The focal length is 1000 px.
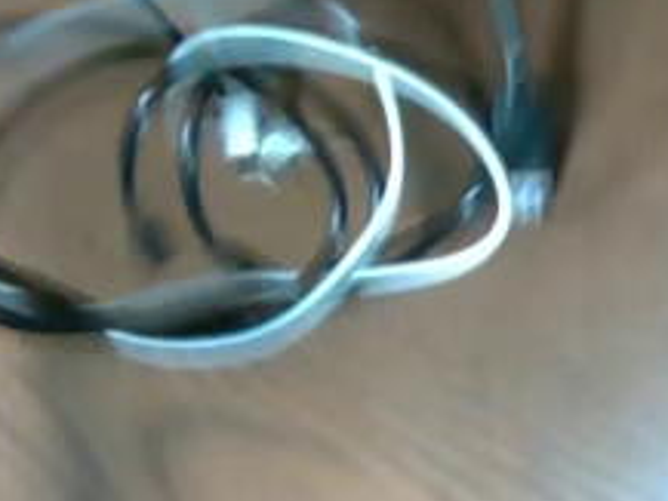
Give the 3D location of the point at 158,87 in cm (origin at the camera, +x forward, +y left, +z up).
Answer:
(44.8, 7.1, 6.9)

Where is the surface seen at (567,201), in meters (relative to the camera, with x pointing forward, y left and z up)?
(0.296, -0.071, 0.015)

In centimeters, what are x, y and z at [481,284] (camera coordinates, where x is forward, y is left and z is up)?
(32.1, -4.8, -1.1)

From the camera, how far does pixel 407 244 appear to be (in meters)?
0.345

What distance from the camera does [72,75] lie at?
49.9 cm

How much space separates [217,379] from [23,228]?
16.4 cm

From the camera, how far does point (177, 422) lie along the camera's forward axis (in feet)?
1.444

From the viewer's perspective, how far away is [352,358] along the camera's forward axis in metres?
0.364

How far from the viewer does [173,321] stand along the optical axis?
44.1 centimetres

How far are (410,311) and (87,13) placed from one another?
23.8 cm

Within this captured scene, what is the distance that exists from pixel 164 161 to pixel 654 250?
0.238 metres

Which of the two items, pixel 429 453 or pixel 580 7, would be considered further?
pixel 429 453

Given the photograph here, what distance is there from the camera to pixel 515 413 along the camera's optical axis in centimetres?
31.0

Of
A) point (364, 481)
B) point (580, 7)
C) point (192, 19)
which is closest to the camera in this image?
point (580, 7)

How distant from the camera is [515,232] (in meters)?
0.310

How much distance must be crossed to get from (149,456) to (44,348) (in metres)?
0.095

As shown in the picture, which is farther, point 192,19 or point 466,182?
point 192,19

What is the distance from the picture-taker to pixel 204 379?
428 millimetres

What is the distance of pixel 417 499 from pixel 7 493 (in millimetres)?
281

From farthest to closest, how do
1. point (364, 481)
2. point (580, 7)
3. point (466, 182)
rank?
point (364, 481) > point (466, 182) > point (580, 7)

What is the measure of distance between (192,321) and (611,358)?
201 millimetres

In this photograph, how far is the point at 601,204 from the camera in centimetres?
28.7
